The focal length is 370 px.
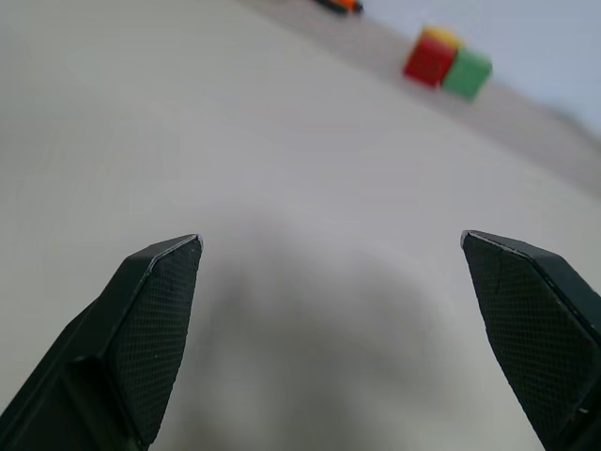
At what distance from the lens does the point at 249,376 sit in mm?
110

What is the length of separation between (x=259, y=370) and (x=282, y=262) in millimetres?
45

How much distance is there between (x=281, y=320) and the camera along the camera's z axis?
0.13 meters

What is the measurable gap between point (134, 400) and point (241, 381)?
47 mm

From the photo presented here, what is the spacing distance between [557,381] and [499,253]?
0.03 meters

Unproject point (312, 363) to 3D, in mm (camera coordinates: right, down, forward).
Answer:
(5, 44, 120)

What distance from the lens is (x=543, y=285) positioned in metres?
0.07

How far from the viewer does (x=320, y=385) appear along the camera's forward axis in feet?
0.37

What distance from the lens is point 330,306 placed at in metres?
0.14

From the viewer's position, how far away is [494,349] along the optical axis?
8.7cm

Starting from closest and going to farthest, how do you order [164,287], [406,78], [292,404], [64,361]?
[64,361] < [164,287] < [292,404] < [406,78]

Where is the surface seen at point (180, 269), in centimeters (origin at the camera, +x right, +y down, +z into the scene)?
(-2.8, 1.0, 8.8)

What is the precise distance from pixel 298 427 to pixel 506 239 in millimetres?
74

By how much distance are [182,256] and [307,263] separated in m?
0.07

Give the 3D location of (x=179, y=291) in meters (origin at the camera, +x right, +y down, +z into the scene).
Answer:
(-0.027, 0.015, 0.087)

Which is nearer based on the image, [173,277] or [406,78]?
[173,277]

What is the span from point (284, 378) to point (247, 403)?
0.01m

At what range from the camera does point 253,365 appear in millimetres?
113

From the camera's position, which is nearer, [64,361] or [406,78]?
[64,361]

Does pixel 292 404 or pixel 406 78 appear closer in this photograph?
pixel 292 404

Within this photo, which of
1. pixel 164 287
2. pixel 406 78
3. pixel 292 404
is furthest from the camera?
pixel 406 78

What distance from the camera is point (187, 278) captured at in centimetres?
9.3

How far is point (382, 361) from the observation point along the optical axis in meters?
0.12
